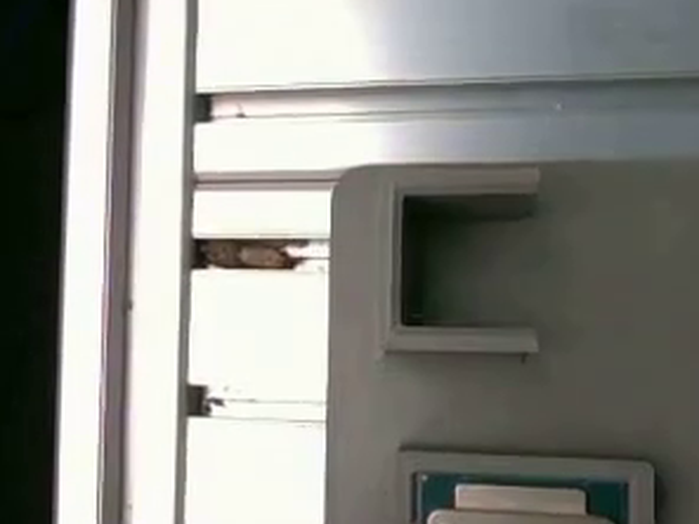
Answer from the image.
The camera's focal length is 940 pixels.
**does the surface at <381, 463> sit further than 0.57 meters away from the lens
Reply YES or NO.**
NO.

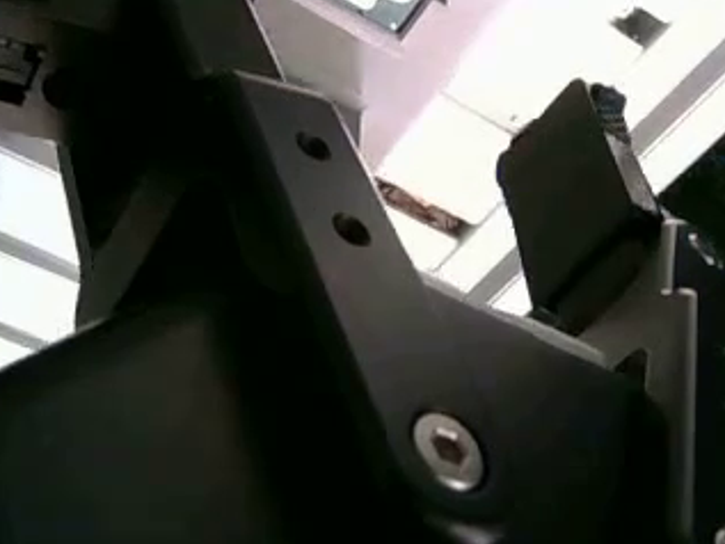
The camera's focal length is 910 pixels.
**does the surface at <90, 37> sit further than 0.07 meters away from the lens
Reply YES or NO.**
YES.

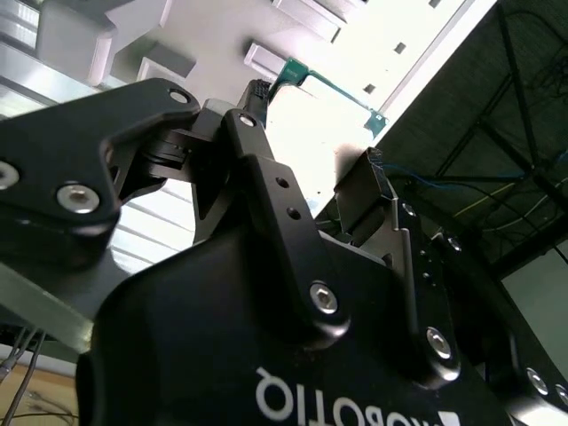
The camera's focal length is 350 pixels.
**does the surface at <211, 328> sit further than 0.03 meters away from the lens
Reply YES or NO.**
YES.

